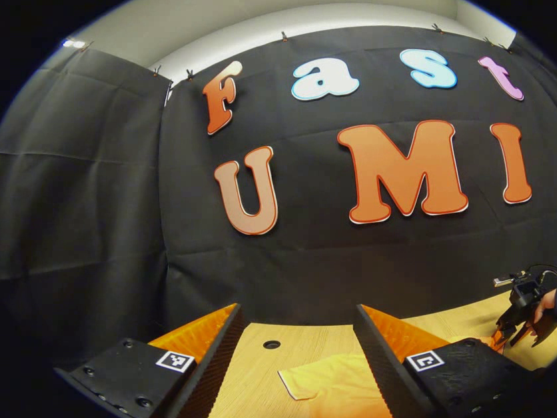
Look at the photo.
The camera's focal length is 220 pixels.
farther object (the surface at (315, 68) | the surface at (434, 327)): surface at (315, 68)
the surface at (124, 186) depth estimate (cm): 71.8
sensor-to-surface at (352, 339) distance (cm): 50.2
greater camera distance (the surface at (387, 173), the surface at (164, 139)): surface at (164, 139)
